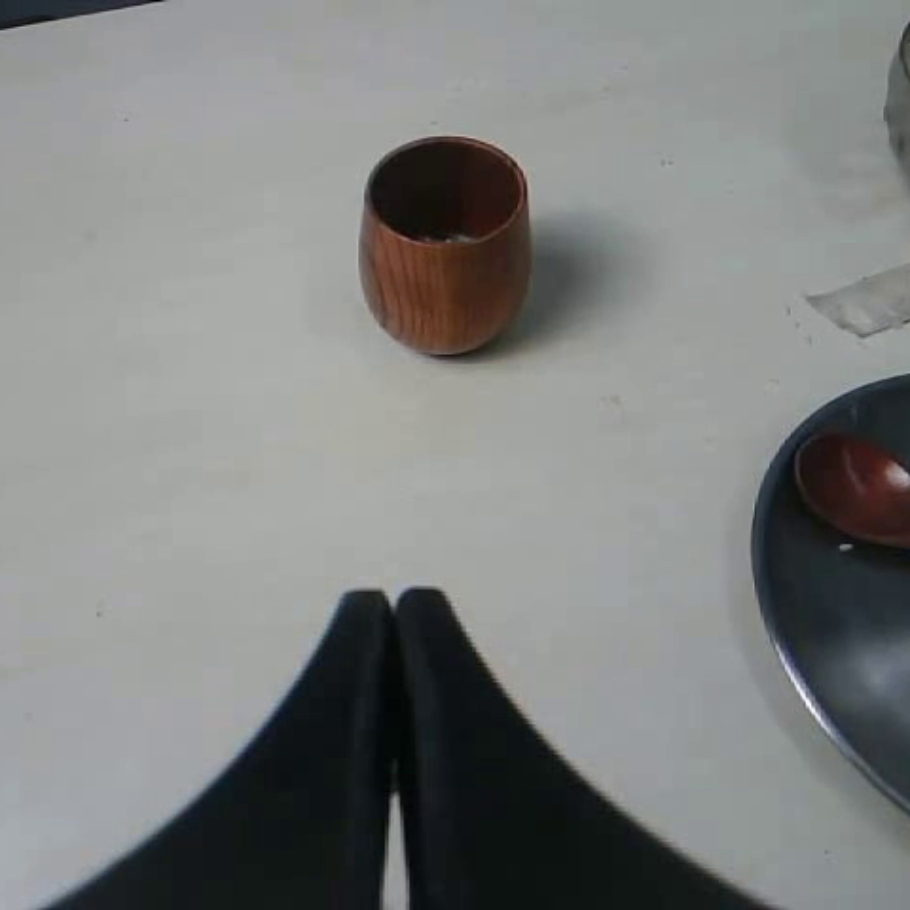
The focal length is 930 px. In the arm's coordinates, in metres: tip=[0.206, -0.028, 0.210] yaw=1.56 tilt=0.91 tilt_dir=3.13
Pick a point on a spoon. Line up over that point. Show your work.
Spoon: at (854, 484)
Going straight down, the gripper lands at: (381, 868)
Error right in the image ~ 0.183 m
Error up in the image ~ 0.133 m
Image right, in the arm's axes = (cos(yaw), sin(yaw)) = (cos(1.56), sin(1.56)) = (0.011, 1.000)
Image up, in the arm's axes = (-sin(yaw), cos(yaw)) = (-1.000, 0.011)
Move = error right * image right + error up * image up = 0.183 * (0.011, 1.000) + 0.133 * (-1.000, 0.011) = (-0.131, 0.184) m
New position = tip + move = (0.206, -0.028) + (-0.131, 0.184) = (0.075, 0.156) m
Distance to move = sqrt((-0.131)**2 + 0.184**2) = 0.226 m
Lined up before the move (within 0.02 m)? 0.226 >= 0.02, so no
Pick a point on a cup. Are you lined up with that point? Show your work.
Cup: at (429, 222)
Going straight down, the gripper lands at: (381, 868)
Error right in the image ~ 0.021 m
Error up in the image ~ 0.262 m
Image right, in the arm's axes = (cos(yaw), sin(yaw)) = (cos(1.56), sin(1.56)) = (0.011, 1.000)
Image up, in the arm's axes = (-sin(yaw), cos(yaw)) = (-1.000, 0.011)
Move = error right * image right + error up * image up = 0.021 * (0.011, 1.000) + 0.262 * (-1.000, 0.011) = (-0.262, 0.024) m
New position = tip + move = (0.206, -0.028) + (-0.262, 0.024) = (-0.056, -0.004) m
Distance to move = sqrt((-0.262)**2 + 0.024**2) = 0.263 m
Lined up (within 0.02 m)? 0.263 >= 0.02, so no
